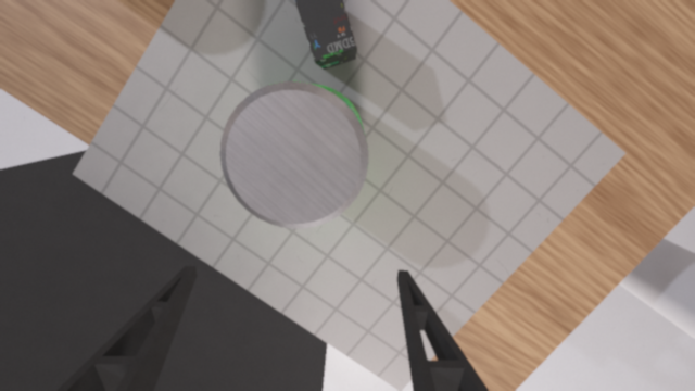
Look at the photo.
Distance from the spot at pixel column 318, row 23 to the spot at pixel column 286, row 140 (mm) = 69
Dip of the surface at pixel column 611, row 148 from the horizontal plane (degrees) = 1
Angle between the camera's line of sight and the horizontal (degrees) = 75
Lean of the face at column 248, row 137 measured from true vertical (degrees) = 90
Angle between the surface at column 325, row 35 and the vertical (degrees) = 90
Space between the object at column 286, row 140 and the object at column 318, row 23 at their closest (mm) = 11
